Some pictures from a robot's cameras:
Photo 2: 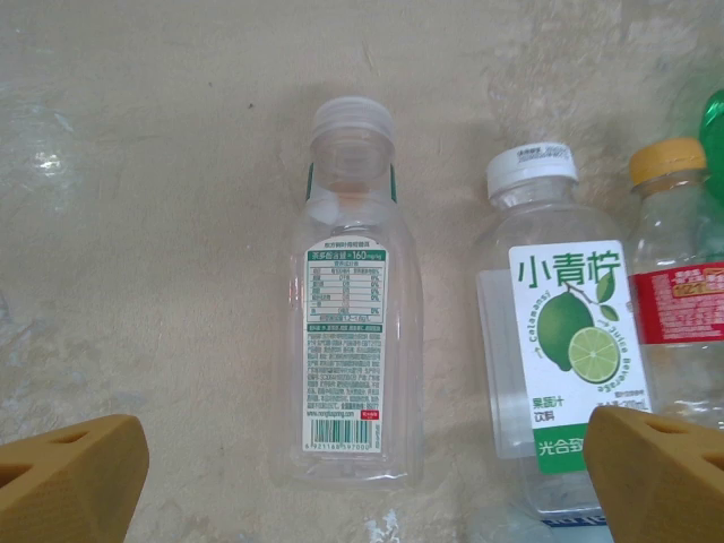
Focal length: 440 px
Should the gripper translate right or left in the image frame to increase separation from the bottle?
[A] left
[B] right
[A] left
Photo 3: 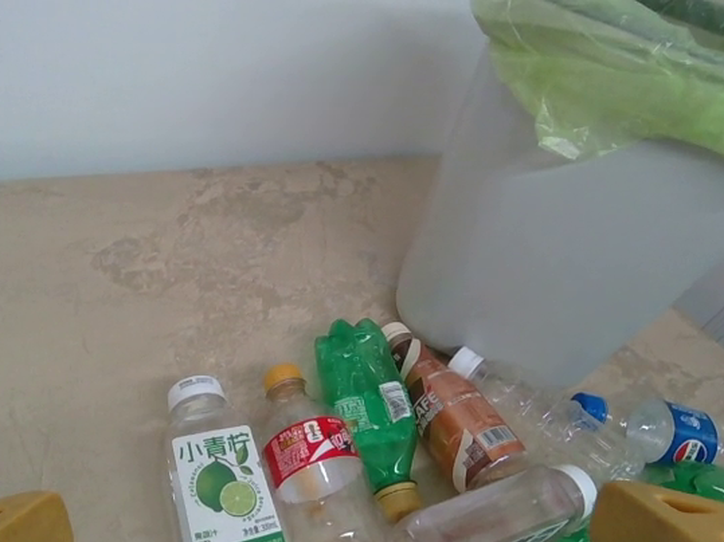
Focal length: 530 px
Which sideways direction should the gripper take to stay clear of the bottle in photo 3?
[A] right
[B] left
[A] right
